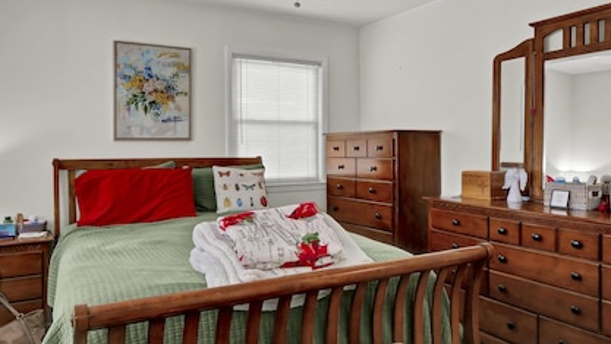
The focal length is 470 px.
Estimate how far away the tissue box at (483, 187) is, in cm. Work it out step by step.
Edges: (460, 190), (506, 190)
Real span ≈ 31.9 cm
Span in the image = 506 - 460 = 46 px
Depth = focal length · real span / span in the image = 470 · 31.9 / 46 = 325.9 cm
